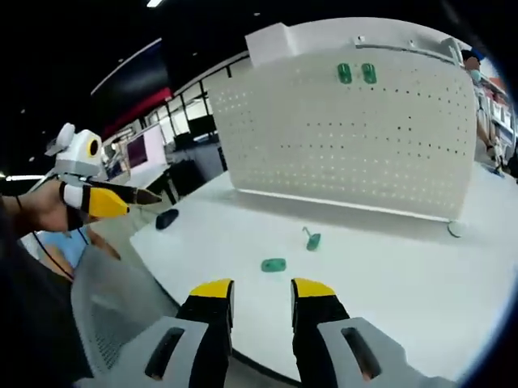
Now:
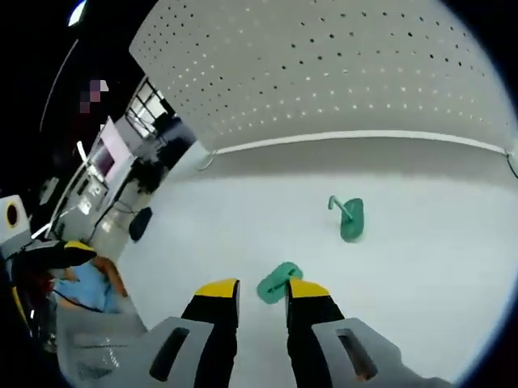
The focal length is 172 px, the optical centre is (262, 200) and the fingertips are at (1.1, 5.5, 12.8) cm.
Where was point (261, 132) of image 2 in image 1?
[275, 188]
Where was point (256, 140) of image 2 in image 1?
[269, 191]
